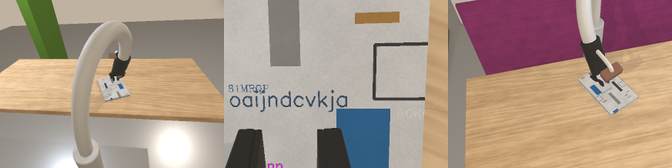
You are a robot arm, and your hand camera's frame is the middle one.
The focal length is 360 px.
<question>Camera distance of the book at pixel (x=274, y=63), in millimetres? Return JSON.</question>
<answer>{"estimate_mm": 146}</answer>
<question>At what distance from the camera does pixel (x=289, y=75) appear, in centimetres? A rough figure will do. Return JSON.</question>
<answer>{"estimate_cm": 15}</answer>
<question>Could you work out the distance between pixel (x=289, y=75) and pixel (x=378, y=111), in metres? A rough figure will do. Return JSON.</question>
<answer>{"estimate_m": 0.04}</answer>
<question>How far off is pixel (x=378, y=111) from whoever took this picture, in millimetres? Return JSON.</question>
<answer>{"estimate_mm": 147}</answer>
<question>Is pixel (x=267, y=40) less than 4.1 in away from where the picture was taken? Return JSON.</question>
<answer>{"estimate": false}</answer>
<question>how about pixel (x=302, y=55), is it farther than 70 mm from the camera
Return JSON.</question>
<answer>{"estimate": true}</answer>
